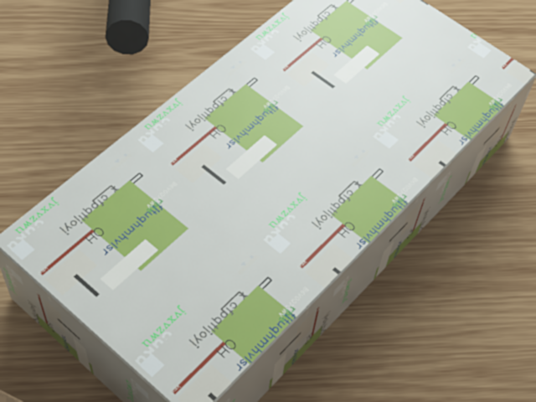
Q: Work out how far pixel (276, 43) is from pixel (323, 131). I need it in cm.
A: approximately 6.1 cm
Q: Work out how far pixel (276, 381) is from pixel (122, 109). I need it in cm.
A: approximately 18.2 cm
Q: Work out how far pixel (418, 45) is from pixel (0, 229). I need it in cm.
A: approximately 23.7 cm
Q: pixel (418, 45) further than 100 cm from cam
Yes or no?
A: no
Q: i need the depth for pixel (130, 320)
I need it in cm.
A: approximately 41.8 cm
